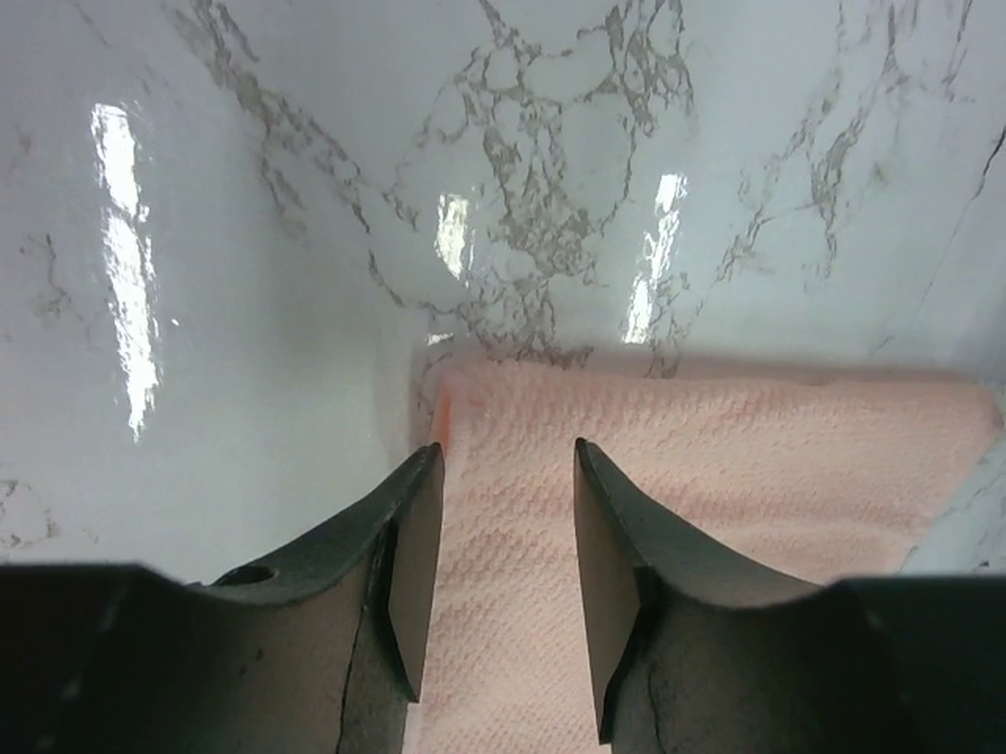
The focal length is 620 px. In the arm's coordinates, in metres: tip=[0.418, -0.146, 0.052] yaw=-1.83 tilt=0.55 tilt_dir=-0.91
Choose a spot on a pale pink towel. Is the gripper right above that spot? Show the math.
Pale pink towel: at (822, 479)
Spot straight below the gripper: (471, 405)
Gap right in the image ≈ 0.152 m
Gap up in the image ≈ -0.068 m
Image right, in the arm's axes = (cos(yaw), sin(yaw)) = (cos(-1.83), sin(-1.83)) = (-0.256, -0.967)
Image up, in the arm's axes = (-sin(yaw), cos(yaw)) = (0.967, -0.256)
Move = gap right × image right + gap up × image up = 0.152 × (-0.256, -0.967) + (-0.068) × (0.967, -0.256) = (-0.105, -0.130) m
New position = tip + move = (0.418, -0.146) + (-0.105, -0.130) = (0.313, -0.276) m
Distance to move = √((-0.105)² + (-0.130)²) = 0.167 m
Lined up (within 0.02 m)? 0.167 ≥ 0.02, so no
